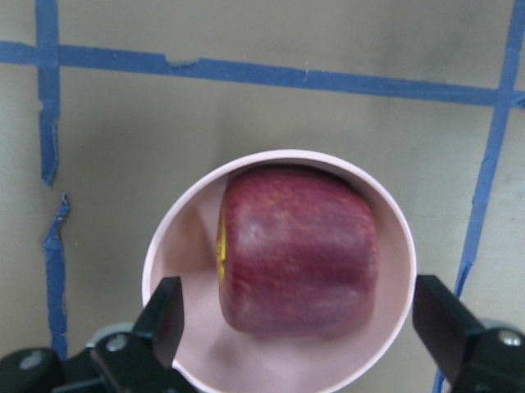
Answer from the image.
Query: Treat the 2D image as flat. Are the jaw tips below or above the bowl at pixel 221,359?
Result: above
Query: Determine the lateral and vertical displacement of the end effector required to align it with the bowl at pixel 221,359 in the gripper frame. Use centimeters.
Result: left by 3.7; down by 5.7
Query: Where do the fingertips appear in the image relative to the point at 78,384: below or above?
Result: above
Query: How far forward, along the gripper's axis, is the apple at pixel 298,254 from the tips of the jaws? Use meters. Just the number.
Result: 0.009
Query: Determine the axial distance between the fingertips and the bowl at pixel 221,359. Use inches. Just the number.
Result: 1.3
